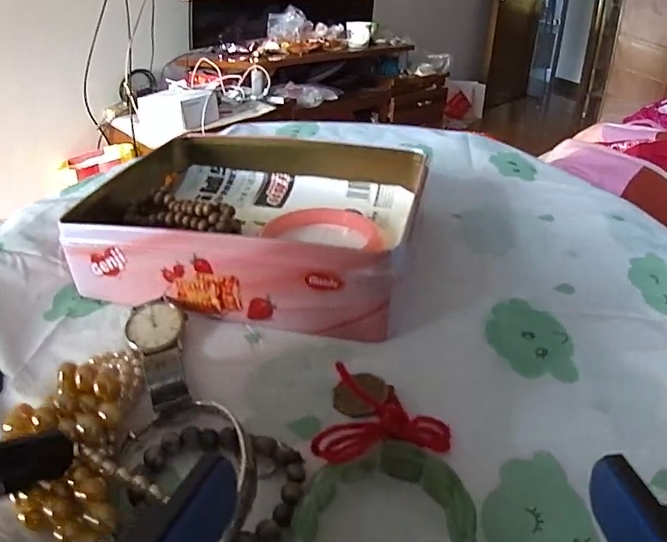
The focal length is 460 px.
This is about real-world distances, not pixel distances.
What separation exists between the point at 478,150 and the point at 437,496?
35.2 cm

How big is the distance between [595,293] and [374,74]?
175.8 cm

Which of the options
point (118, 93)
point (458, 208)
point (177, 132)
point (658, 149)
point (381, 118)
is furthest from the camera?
point (381, 118)

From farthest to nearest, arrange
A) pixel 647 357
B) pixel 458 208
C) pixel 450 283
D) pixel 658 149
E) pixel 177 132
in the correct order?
pixel 177 132
pixel 658 149
pixel 458 208
pixel 450 283
pixel 647 357

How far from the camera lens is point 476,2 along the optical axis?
2.549m

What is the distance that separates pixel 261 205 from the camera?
1.081 feet

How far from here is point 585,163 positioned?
0.564 metres

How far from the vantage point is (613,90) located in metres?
2.447

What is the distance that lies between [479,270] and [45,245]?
292mm

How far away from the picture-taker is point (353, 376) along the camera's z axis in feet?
0.628

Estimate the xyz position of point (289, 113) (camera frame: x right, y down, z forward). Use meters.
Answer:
(-0.151, -0.502, 1.410)

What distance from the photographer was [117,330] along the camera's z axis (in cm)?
22.3

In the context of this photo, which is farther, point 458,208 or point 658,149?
point 658,149

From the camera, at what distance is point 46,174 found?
4.211ft

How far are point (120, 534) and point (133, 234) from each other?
0.137 meters

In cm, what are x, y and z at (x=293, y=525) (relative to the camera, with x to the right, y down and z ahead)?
(-1.4, 7.5, 12.4)

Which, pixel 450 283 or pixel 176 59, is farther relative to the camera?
pixel 176 59

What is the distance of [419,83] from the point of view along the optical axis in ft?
6.106

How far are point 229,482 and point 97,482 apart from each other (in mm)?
70

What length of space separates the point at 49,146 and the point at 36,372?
1.393 metres

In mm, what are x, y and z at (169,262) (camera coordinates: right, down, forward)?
(-80, -6, 216)

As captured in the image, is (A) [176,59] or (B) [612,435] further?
(A) [176,59]

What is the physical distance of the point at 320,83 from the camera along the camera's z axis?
1673 millimetres
